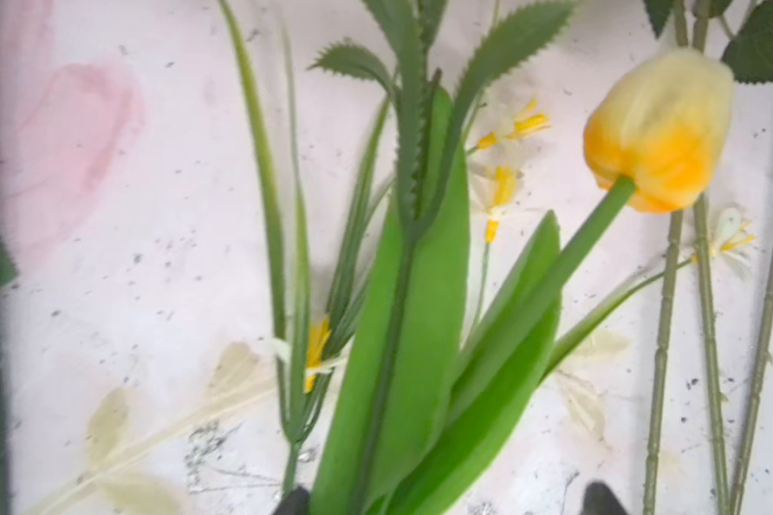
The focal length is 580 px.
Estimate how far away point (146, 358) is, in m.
0.20
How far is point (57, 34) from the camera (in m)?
0.19
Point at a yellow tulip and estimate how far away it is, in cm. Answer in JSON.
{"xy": [659, 127], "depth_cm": 13.8}
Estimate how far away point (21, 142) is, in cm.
18.8
